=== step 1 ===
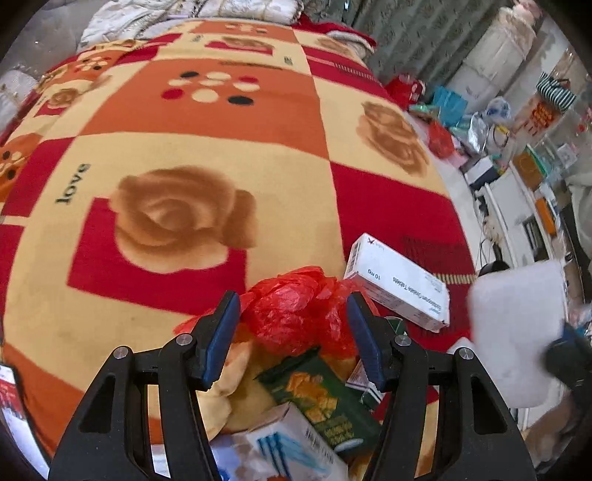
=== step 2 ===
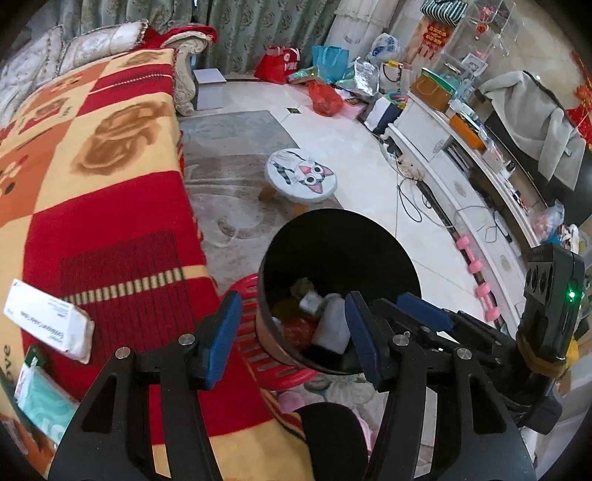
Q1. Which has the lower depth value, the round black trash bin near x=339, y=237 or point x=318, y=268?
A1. round black trash bin near x=339, y=237

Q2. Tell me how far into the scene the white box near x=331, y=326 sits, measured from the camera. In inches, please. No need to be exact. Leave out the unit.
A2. 14

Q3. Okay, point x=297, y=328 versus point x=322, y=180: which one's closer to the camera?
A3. point x=297, y=328

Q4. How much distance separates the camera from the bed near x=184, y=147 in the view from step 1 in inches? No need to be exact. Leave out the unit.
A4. 8

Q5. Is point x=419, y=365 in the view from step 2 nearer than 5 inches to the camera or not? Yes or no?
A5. yes

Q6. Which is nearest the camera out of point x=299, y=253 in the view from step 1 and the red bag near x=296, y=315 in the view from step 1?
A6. red bag near x=296, y=315 in the view from step 1

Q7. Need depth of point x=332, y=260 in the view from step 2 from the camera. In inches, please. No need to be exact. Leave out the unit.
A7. 15

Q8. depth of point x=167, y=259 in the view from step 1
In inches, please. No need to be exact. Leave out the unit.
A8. 6

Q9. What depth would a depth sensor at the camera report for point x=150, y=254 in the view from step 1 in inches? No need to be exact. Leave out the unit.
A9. 6

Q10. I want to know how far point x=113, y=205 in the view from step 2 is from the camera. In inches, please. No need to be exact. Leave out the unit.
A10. 8

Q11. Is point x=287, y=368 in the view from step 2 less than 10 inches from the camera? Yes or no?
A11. no

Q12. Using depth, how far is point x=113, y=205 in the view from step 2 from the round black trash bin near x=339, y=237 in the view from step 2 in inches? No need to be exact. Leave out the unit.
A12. 12

